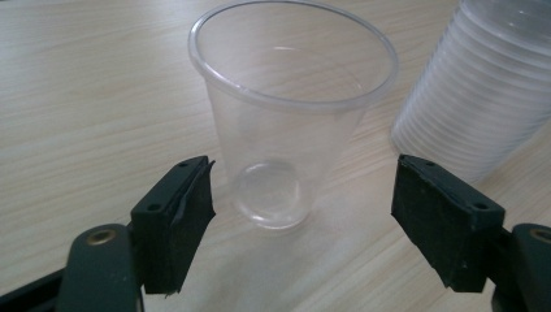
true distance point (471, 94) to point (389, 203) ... 7.3 centimeters
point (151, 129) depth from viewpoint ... 19.0 centimeters
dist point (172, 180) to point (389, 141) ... 16.9 centimeters
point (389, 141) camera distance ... 20.5 centimeters
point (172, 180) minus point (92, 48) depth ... -16.1 centimeters
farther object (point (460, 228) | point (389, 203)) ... point (389, 203)
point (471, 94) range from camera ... 14.3 centimeters
